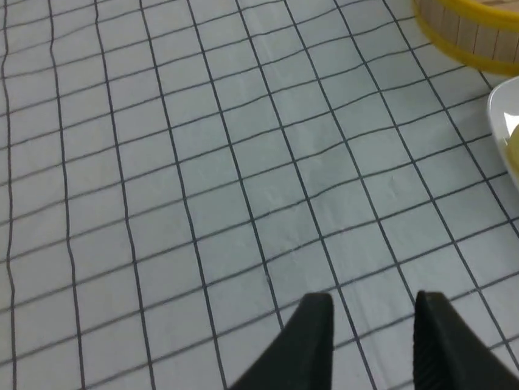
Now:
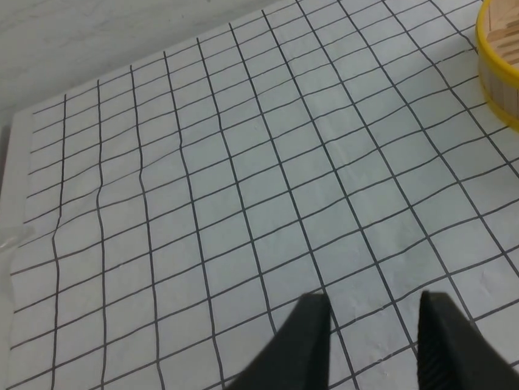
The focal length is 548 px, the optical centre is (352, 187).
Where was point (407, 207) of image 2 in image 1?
[329, 111]
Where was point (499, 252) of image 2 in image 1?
[409, 160]
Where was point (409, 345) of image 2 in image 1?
[318, 238]
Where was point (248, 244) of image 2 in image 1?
[165, 131]
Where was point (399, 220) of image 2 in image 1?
[319, 122]
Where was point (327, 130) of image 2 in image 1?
[254, 23]
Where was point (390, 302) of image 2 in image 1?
[304, 199]
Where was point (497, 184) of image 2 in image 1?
[414, 98]
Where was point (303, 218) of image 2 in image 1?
[224, 111]
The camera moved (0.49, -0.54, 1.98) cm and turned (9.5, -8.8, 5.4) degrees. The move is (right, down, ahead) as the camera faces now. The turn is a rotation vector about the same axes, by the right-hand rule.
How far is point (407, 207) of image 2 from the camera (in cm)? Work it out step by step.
Same point in image 1: (329, 111)
Lens distortion: small
Without the rotation = (329, 111) rotated by (-9.5, 8.8, -5.4) degrees = (411, 201)
Shift in y = 201 − 207 = -6 px, too small to triangulate
Depth ≈ 49.9 cm
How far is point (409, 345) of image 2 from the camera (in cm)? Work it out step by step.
Same point in image 1: (318, 238)
Lens distortion: small
Without the rotation = (318, 238) rotated by (-9.5, 8.8, -5.4) degrees = (412, 331)
Shift in y = 331 − 345 = -14 px
Pixels from centre = 331 − 187 = 144 px
Depth = (focal length × move down − pixels from centre × move ahead) ÷ shift = (548 × (-0.54) − 144 × 1.98) ÷ (-14) = (-295.92 − 285.12) ÷ (-14) = -581.04 ÷ (-14) = 41.5 cm
